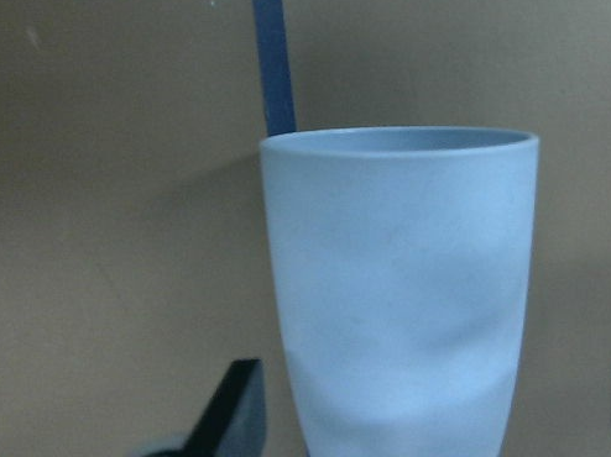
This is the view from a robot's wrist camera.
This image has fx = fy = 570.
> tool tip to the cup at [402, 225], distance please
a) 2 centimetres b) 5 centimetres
b
